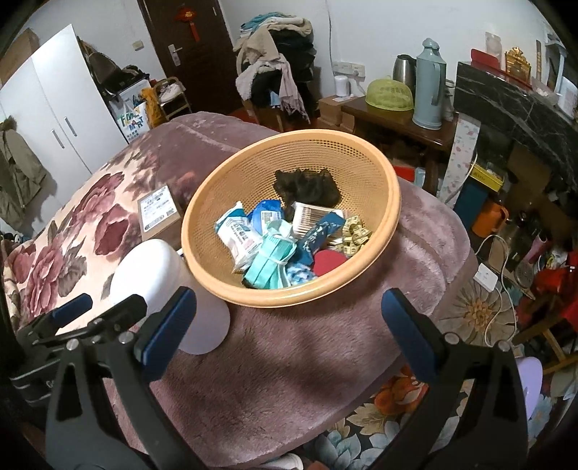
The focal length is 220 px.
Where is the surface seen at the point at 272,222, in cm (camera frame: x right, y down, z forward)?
(-1.5, -0.9, 25.5)

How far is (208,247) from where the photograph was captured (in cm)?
29.1

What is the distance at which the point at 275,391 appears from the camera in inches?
8.21

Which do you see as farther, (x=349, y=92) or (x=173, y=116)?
(x=173, y=116)

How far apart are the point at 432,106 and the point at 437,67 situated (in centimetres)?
16.7

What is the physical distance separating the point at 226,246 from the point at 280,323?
0.132 m

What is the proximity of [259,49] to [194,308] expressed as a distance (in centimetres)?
162.0

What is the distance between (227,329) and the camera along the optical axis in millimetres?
271

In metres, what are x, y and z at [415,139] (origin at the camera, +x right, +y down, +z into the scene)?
(0.495, -0.348, 0.695)

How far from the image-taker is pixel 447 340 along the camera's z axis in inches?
2.43

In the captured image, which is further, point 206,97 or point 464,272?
point 206,97

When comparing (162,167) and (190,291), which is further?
(162,167)

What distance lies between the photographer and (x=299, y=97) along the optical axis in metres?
1.304

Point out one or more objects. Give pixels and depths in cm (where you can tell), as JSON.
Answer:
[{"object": "low wooden table", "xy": [397, 116], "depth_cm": 76.6}, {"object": "kettle", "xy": [403, 71], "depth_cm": 80.7}, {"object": "patterned floral rug", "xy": [470, 311]}, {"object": "tall thermos", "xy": [430, 83], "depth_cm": 52.9}, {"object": "chair", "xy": [265, 118], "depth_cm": 169.7}, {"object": "dark wooden door", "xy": [192, 47]}]

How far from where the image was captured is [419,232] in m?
0.300

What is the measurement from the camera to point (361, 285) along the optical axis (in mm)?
262

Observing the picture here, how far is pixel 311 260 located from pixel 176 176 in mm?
491

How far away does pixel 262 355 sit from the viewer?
0.240 metres
